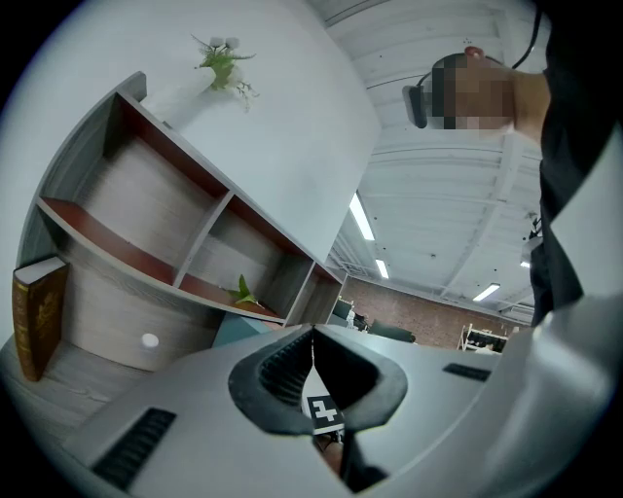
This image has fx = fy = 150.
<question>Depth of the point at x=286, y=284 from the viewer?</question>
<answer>~18.5 inches.</answer>
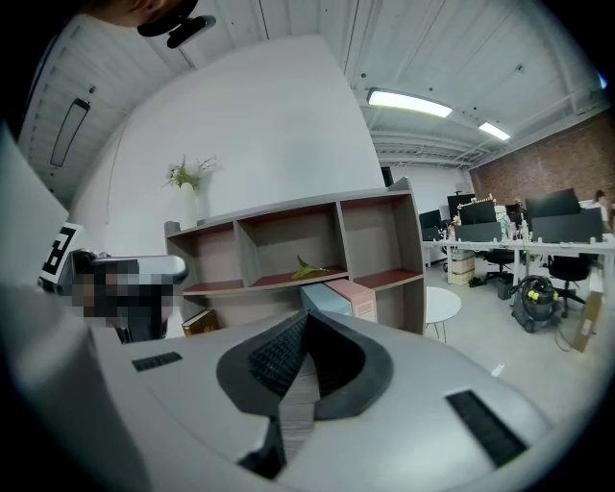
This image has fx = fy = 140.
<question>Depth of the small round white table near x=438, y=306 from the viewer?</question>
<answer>~25.8 inches.</answer>
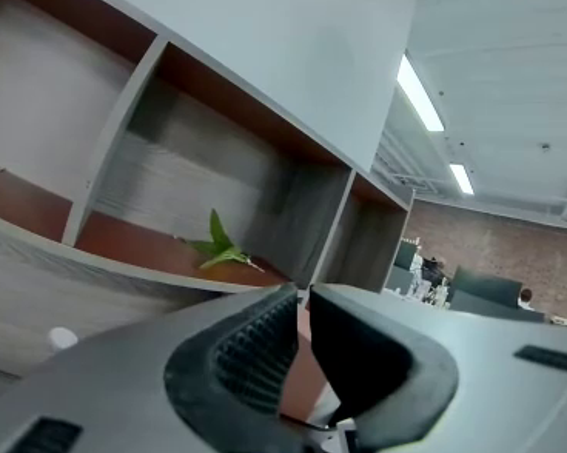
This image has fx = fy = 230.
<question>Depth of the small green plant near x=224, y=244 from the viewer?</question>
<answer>~13.2 inches.</answer>
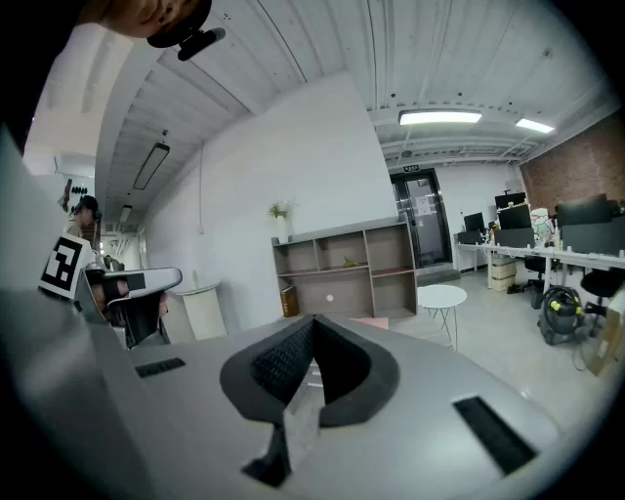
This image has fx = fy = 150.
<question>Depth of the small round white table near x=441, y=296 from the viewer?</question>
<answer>~36.2 inches.</answer>
